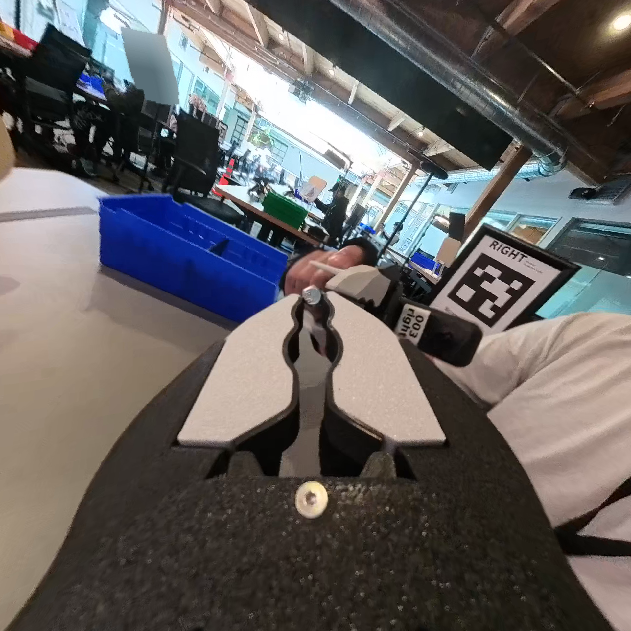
Input: The surface at (326,203) or the surface at (88,238): which one is farther away from the camera?
Output: the surface at (326,203)
Input: I'd like the distance from the camera to the surface at (445,94). (in feet)
Output: approximately 11.2 ft
Input: what depth is the surface at (46,1) at
(in feet)
Output: approximately 11.6 ft
Input: The surface at (49,19) — depth, in feet?
Output: approximately 11.8 ft
